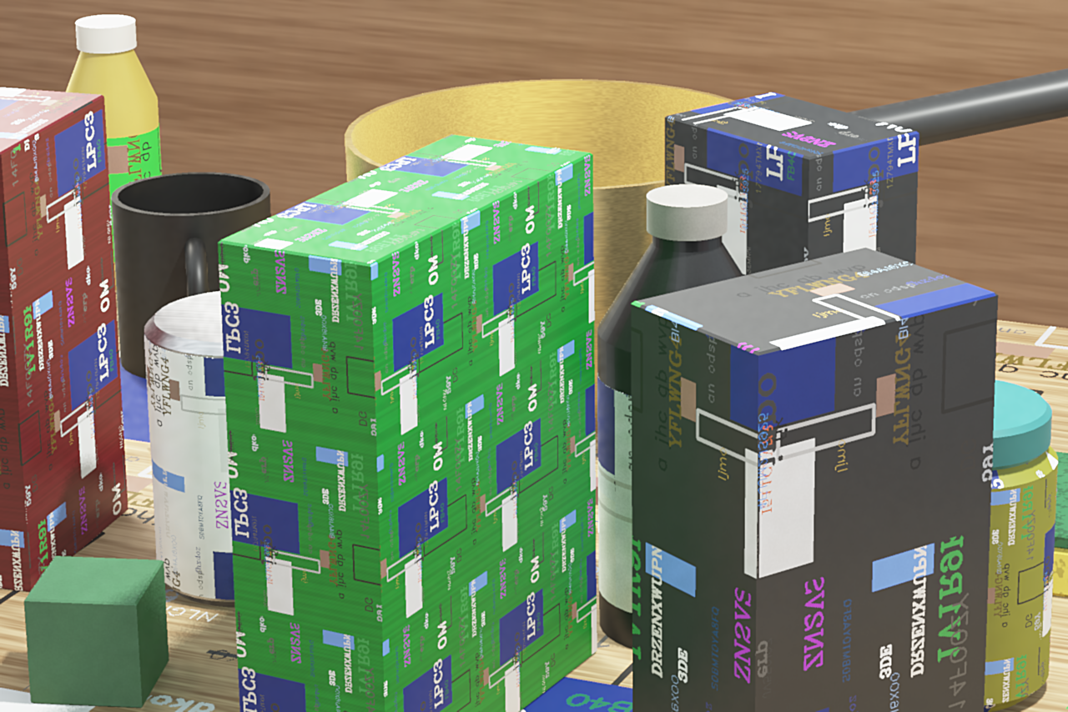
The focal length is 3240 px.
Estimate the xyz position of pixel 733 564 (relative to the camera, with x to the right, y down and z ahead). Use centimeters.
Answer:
(6.4, 6.7, 103.7)

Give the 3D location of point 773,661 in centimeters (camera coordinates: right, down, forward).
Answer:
(7.7, 9.8, 104.2)

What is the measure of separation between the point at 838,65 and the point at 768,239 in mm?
532

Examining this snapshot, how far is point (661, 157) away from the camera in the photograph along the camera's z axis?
5.230ft

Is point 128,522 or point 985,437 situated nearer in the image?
point 985,437

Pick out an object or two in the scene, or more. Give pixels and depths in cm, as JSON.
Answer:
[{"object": "block", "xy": [97, 632], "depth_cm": 117.6}]

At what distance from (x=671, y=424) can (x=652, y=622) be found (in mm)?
74

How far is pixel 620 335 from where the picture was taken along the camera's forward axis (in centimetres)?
119.6

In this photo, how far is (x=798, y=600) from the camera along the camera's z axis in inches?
41.01

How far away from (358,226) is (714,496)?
0.151 metres

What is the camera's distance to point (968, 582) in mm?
1086

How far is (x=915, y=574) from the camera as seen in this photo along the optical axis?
1.070 m

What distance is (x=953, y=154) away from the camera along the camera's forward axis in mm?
1796

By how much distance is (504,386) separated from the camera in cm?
112.9

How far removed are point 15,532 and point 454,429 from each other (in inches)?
10.10

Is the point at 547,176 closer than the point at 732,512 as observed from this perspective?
No

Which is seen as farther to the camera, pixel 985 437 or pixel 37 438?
pixel 37 438

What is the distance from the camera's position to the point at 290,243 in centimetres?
106.1
